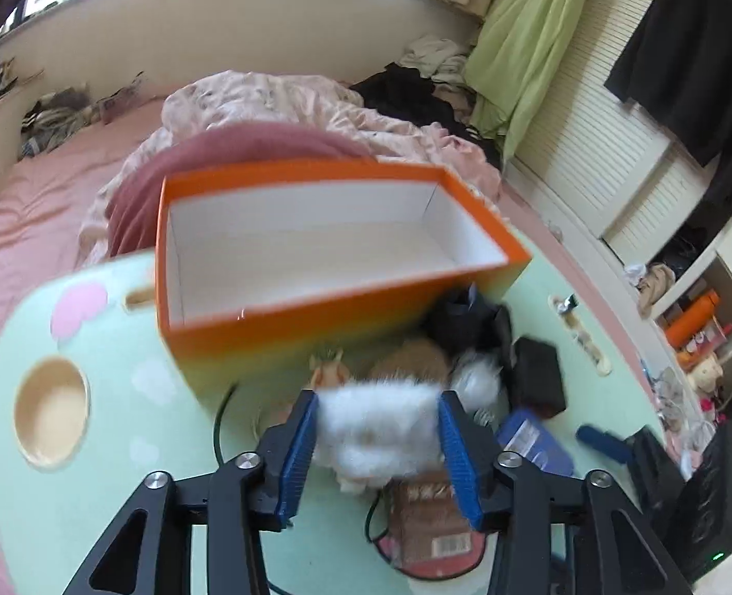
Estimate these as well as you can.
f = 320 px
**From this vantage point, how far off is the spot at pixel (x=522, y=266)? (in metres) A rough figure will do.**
0.21 m.

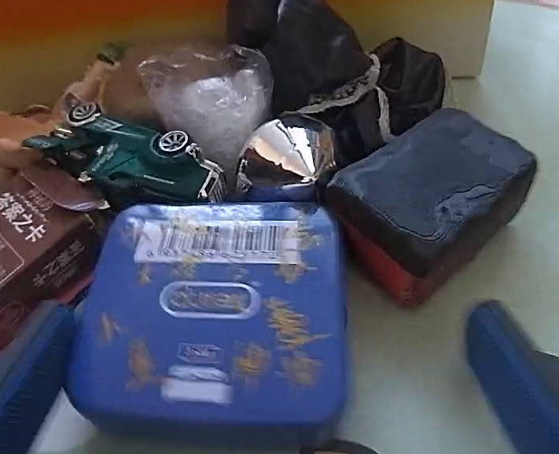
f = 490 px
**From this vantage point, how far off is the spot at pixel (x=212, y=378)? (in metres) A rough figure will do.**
0.10 m.

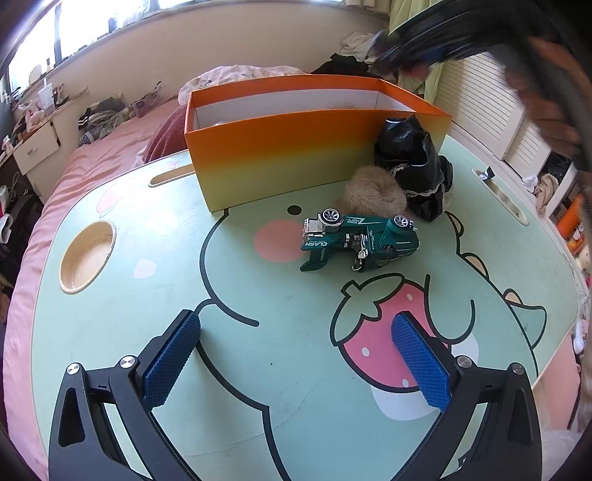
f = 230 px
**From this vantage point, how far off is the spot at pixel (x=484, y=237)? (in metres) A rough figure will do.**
0.15 m.

